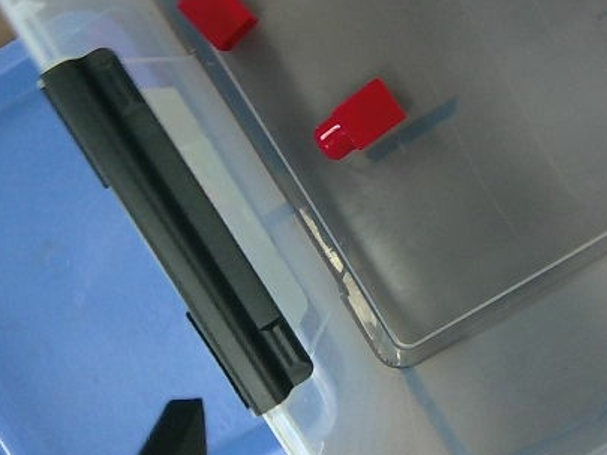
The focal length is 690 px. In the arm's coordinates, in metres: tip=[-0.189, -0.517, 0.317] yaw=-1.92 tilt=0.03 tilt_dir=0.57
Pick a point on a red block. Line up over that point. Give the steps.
Red block: pixel (216, 11)
Going straight down, the gripper lands at: (398, 198)
Error right in the image ~ -0.114 m
Error up in the image ~ 0.125 m
Image right, in the arm's axes = (cos(yaw), sin(yaw)) = (cos(-1.92), sin(-1.92)) = (-0.342, -0.940)
Image up, in the arm's axes = (-sin(yaw), cos(yaw)) = (0.940, -0.342)
Move = error right * image right + error up * image up = -0.114 * (-0.342, -0.940) + 0.125 * (0.940, -0.342) = (0.156, 0.064) m
New position = tip + move = (-0.189, -0.517) + (0.156, 0.064) = (-0.033, -0.453) m
Length of the move = sqrt(0.156**2 + 0.064**2) = 0.169 m
Lined up before the move (within 0.02 m)? 0.169 >= 0.02, so no
